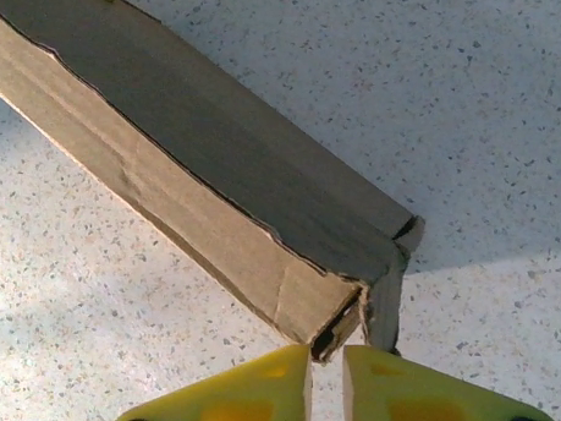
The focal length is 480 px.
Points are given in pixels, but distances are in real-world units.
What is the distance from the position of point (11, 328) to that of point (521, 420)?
320 mm

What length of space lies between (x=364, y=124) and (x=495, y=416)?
0.726 ft

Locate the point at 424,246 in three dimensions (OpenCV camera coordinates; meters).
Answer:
(0.079, 0.020, 0.256)

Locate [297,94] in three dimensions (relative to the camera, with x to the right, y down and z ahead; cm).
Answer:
(1.0, -6.8, 28.0)

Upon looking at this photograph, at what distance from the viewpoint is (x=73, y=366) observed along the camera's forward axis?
298 millimetres

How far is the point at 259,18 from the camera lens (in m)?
0.289

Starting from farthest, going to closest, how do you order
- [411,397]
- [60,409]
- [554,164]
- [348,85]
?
1. [60,409]
2. [348,85]
3. [554,164]
4. [411,397]

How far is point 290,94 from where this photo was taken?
0.281m

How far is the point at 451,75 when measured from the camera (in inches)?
10.21

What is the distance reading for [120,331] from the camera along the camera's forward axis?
11.54 inches

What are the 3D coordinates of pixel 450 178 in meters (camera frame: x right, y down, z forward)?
(0.093, -0.018, 0.256)

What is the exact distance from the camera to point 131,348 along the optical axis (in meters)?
0.290

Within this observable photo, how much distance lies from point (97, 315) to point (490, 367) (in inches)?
8.89

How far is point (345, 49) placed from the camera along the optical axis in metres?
0.275

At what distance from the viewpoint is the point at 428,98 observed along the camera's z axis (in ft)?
0.858

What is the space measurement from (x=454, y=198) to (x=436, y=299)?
55mm

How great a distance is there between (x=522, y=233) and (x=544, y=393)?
0.269 ft

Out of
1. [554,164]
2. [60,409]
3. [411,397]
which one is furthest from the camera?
[60,409]

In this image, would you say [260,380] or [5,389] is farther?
[5,389]

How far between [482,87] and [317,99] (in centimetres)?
9.3

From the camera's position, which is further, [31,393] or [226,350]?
[31,393]

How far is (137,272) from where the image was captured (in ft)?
0.963

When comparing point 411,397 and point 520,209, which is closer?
point 411,397
